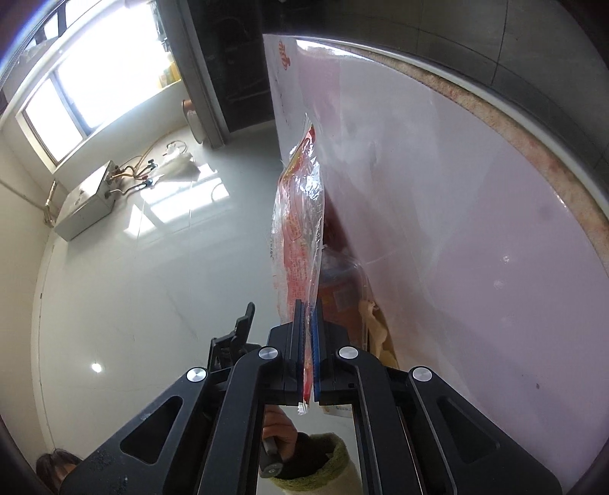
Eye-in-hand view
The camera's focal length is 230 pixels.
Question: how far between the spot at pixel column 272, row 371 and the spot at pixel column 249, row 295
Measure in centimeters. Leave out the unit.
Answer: 64.6

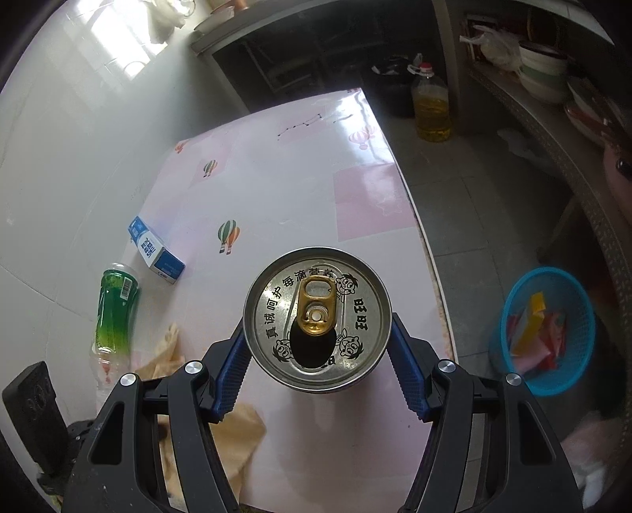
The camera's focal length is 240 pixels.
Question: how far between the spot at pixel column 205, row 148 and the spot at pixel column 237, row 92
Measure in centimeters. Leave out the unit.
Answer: 91.6

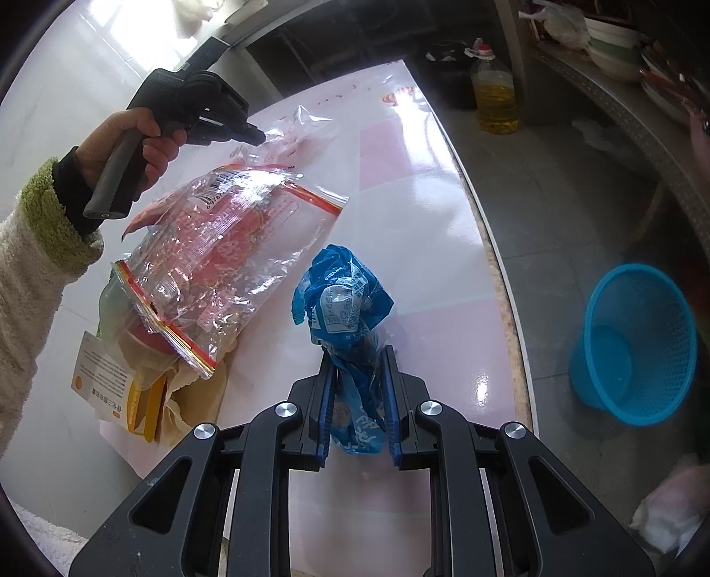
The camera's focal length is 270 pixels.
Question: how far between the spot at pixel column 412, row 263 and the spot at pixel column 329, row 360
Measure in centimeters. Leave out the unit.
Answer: 7.0

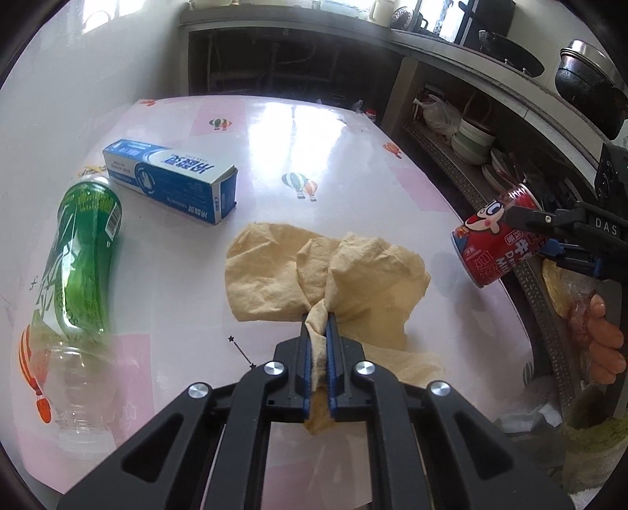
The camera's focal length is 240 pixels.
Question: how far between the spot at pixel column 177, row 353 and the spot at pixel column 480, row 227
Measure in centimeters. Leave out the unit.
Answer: 26.9

